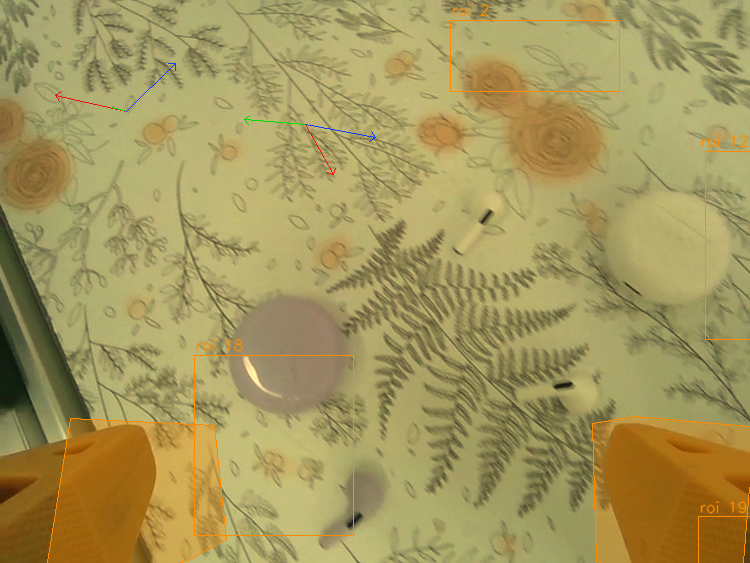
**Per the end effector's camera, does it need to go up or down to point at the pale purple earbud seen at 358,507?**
Down.

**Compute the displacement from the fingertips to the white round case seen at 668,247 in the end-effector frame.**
12.1 centimeters right, 0.0 centimeters up, 10.7 centimeters forward.

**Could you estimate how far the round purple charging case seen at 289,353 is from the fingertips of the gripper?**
10.6 centimeters.

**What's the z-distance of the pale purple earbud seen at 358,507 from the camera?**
19.1 centimeters.

